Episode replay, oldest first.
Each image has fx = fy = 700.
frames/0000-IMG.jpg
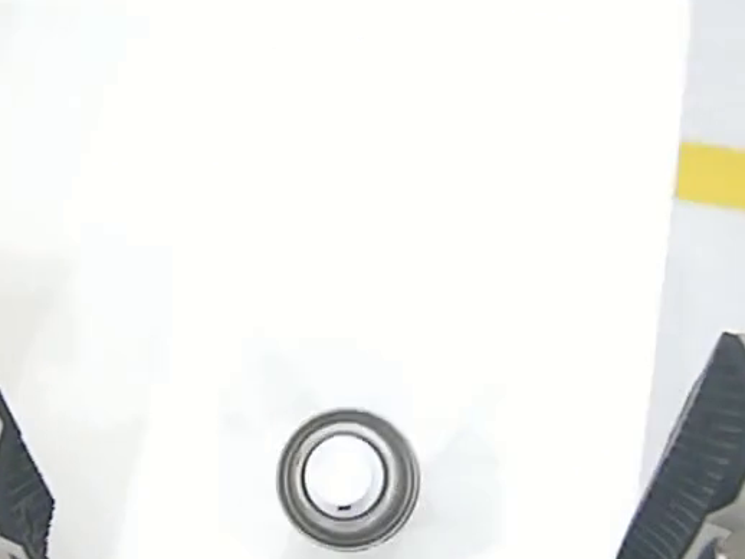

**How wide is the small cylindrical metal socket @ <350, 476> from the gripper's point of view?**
about 1.7 inches

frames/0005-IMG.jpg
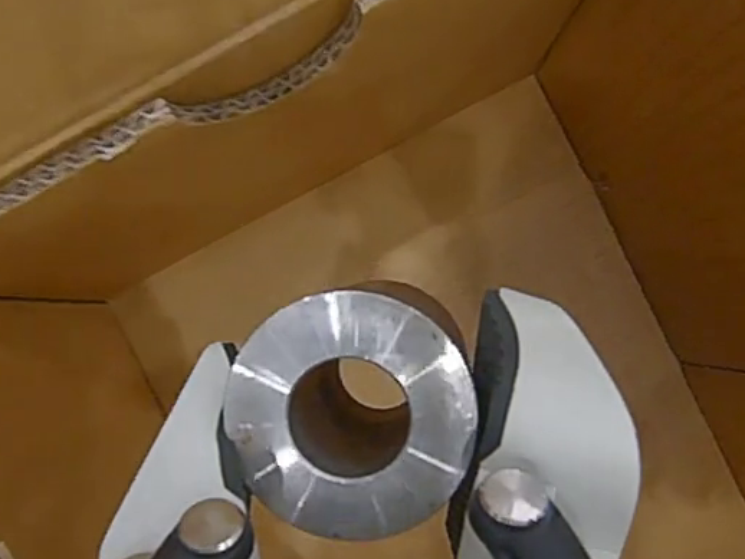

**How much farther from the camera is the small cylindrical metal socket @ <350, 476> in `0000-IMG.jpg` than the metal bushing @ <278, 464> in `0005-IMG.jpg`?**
3.7 inches

